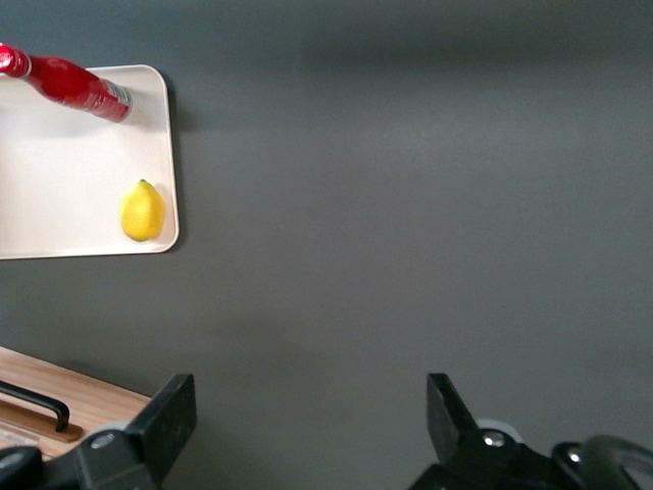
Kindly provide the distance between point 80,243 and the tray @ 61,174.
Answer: 11 cm
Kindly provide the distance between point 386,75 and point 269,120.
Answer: 17 cm
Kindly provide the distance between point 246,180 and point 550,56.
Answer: 46 cm
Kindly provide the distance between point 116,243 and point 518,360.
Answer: 63 cm
